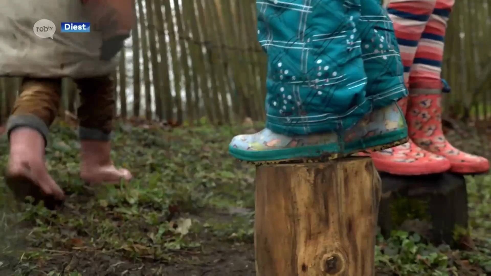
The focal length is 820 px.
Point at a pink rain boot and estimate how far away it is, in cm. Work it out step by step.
Pixel: (409, 157)
Opposite edges: (370, 152), (449, 167)
Span in the image = sqrt((449 - 370)^2 + (167 - 152)^2) = 80 px
True span ≈ 15.0 cm
Depth = focal length * true span / span in the image = 820 * 15.0 / 80 = 153.8 cm
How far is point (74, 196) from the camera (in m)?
1.712
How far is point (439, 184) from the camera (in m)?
1.577
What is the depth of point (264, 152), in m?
1.190
